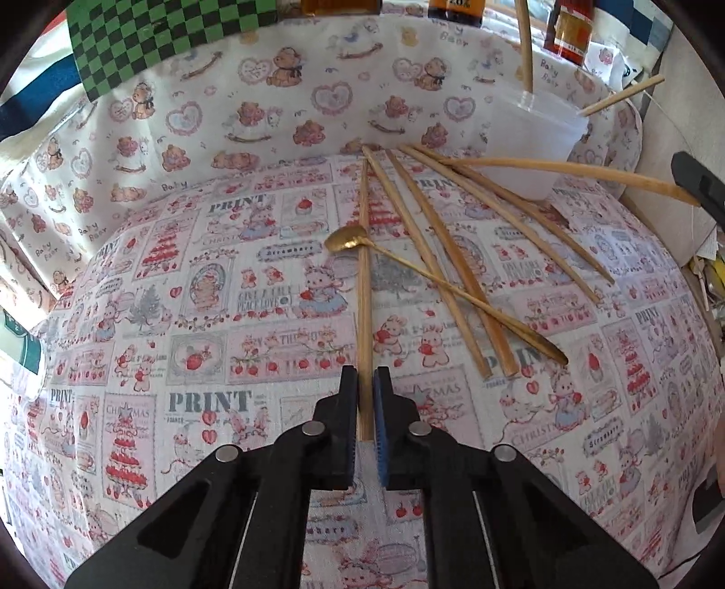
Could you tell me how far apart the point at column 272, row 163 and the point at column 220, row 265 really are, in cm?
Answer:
13.1 cm
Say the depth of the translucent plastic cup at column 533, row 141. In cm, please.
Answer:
17.2 cm
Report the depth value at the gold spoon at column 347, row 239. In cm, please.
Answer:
17.6 cm
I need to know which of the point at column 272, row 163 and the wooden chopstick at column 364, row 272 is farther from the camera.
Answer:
the point at column 272, row 163
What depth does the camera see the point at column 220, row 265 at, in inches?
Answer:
6.9 in
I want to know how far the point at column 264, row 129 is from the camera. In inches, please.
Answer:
8.1 in
